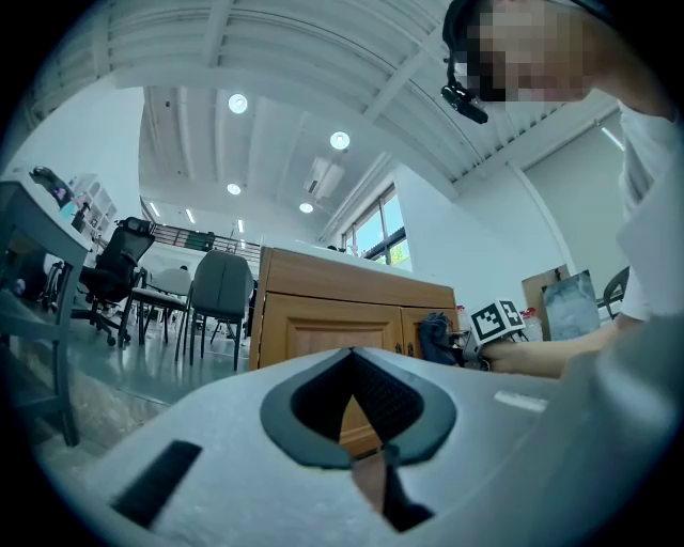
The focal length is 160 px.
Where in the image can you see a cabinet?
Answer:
x=320, y=315
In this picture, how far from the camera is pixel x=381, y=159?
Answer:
I'd estimate 13.4 ft.
